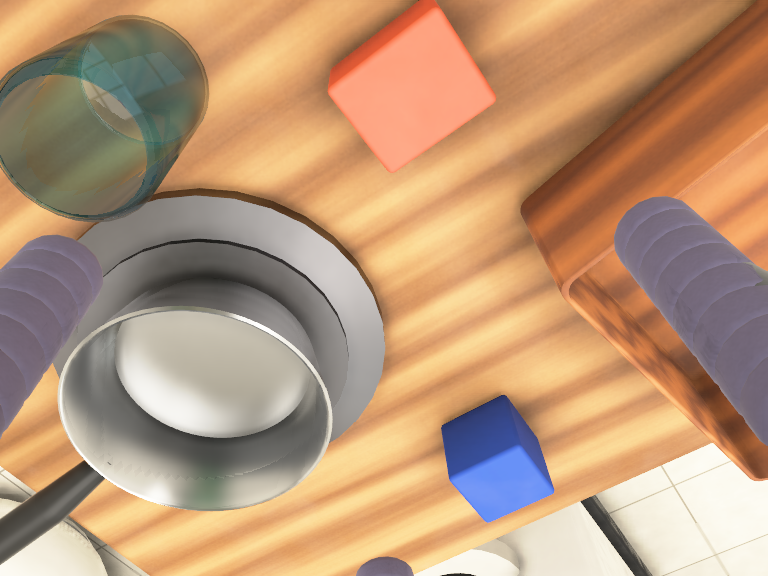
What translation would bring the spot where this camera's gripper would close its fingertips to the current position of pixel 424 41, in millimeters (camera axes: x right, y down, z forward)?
(20, -122, 154)

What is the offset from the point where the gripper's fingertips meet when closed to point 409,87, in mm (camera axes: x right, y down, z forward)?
(14, -106, 164)

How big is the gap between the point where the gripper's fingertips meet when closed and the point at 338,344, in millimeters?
260

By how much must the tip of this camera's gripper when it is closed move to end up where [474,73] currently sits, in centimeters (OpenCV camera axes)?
(4.2, -11.1, 16.2)

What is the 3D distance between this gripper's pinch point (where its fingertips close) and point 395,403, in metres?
0.31

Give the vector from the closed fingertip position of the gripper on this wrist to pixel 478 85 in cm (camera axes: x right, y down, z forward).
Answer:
(4.5, -10.7, 16.5)

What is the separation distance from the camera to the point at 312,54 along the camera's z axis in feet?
1.06

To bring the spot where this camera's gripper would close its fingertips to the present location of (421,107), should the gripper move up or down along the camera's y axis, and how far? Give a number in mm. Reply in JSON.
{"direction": "up", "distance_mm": 98}

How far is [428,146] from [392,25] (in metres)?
0.06

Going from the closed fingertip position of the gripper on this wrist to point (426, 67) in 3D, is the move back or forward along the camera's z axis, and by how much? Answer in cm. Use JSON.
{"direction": "forward", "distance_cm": 16.0}

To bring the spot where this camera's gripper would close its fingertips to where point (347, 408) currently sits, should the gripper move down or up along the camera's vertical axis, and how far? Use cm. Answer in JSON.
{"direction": "down", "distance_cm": 5.9}

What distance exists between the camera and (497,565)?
4.260ft

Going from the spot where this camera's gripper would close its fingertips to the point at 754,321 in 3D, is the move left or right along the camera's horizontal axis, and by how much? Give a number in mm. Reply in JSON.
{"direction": "right", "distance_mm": 47}

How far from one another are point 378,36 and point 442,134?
54mm

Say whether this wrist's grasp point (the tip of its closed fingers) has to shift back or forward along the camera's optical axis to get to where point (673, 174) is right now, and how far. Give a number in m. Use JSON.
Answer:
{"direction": "forward", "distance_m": 0.150}

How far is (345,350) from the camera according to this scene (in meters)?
0.39

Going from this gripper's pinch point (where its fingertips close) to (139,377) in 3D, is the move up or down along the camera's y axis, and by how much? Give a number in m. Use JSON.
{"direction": "down", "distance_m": 0.034}

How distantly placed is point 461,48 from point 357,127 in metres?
0.06

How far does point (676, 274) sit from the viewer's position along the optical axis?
0.305ft

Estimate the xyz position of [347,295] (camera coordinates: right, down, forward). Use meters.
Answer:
(-0.021, 0.004, 0.378)
